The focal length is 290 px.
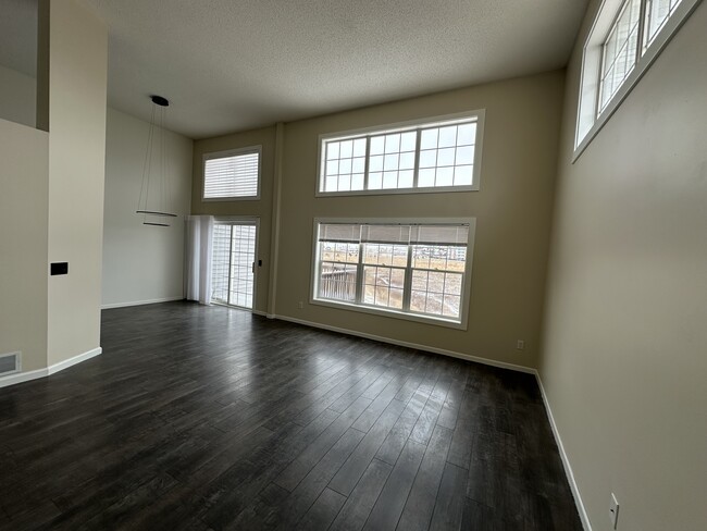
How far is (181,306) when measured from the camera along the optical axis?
6.13m

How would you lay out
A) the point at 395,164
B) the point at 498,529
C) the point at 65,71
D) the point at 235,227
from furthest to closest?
1. the point at 235,227
2. the point at 395,164
3. the point at 65,71
4. the point at 498,529

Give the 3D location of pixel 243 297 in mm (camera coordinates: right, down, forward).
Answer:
(-2367, 688, 6273)

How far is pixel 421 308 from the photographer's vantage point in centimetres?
430

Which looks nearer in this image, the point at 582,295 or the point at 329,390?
the point at 582,295

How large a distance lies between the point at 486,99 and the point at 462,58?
0.69 metres

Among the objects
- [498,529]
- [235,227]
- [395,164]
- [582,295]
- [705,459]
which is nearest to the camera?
[705,459]

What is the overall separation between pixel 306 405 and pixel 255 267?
388 centimetres

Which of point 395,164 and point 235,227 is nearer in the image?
point 395,164

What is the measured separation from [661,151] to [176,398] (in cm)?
347

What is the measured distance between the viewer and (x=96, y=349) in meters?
3.34

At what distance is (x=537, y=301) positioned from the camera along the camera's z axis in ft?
11.7

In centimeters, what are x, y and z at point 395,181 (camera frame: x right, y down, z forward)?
(64, -129, 446)

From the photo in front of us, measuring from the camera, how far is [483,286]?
3848 millimetres

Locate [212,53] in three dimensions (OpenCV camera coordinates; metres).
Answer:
(-1.69, -2.53, 3.50)

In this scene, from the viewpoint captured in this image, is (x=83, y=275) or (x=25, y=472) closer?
(x=25, y=472)

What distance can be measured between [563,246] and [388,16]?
2.73 meters

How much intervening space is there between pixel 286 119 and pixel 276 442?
5082mm

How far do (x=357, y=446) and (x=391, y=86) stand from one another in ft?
13.8

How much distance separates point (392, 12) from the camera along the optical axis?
2.75 metres

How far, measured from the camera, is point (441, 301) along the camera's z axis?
13.7 feet

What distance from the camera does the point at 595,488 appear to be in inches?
58.3

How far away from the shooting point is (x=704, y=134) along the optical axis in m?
0.90
